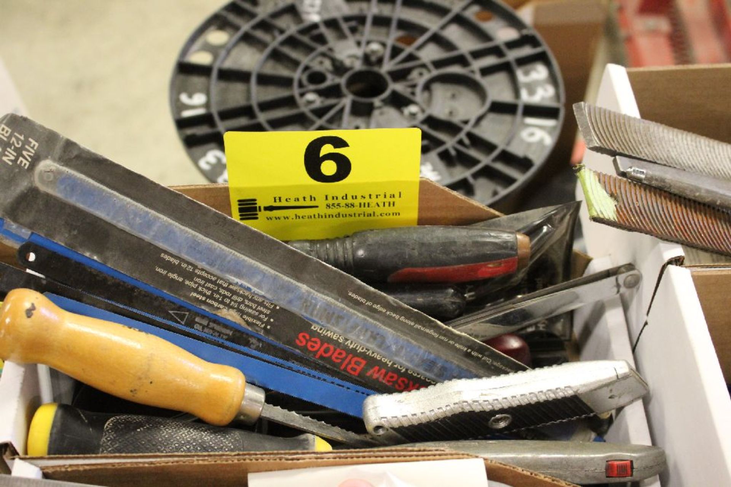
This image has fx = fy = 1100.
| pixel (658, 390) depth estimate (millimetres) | 513 |
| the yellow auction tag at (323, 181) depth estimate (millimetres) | 517 |
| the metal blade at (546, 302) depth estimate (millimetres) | 523 |
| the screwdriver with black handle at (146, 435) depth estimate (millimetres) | 475 |
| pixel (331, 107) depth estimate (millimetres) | 666 |
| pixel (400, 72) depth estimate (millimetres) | 680 |
